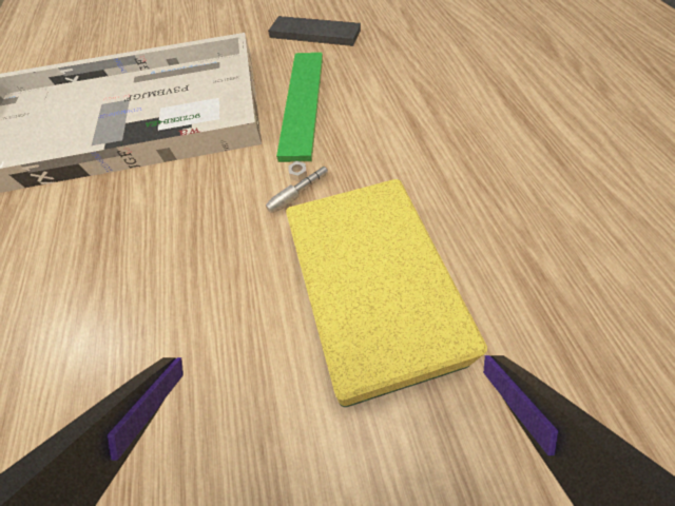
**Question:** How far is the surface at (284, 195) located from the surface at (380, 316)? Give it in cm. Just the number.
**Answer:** 12

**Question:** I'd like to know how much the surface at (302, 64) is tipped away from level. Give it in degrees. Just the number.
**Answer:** 0

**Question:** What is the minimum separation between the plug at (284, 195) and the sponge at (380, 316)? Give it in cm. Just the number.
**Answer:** 2

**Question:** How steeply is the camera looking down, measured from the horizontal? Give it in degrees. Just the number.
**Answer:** 59

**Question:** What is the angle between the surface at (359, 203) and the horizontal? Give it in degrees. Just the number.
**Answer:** 0

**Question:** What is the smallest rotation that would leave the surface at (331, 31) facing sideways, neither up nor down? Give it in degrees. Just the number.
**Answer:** 89

